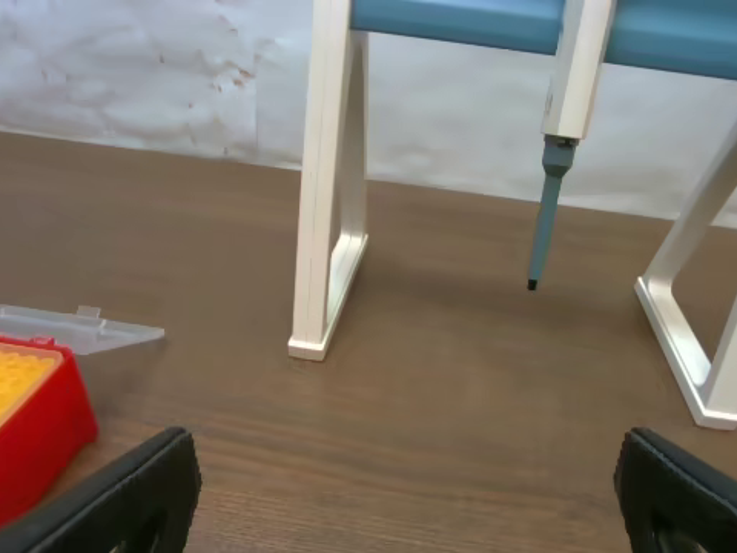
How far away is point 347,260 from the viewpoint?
0.442 m

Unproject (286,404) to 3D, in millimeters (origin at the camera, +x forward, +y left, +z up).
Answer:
(324, 52, -81)

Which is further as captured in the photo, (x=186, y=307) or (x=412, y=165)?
(x=412, y=165)

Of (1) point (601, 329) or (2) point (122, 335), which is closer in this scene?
(2) point (122, 335)

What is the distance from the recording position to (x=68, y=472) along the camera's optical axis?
0.278 meters

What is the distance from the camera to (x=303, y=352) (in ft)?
1.177

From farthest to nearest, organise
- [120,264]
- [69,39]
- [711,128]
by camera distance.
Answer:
[69,39], [711,128], [120,264]

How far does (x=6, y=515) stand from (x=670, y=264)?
0.483 m

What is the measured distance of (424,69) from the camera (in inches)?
22.20

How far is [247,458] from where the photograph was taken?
290mm

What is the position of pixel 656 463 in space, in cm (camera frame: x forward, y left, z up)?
(8.0, -4.8, -3.1)

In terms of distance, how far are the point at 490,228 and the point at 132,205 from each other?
374 mm

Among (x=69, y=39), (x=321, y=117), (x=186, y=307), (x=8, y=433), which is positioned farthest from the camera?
(x=69, y=39)

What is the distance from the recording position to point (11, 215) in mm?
501

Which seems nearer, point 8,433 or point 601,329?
point 8,433

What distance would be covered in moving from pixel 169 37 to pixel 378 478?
540 mm

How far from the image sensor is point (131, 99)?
0.630 meters

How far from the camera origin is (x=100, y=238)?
477 millimetres

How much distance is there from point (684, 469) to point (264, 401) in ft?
0.920

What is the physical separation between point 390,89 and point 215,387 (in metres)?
0.398

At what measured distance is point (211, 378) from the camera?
13.39 inches

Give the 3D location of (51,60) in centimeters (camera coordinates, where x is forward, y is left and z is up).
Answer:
(62.2, 37.3, 25.5)

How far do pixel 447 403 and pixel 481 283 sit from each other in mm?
153
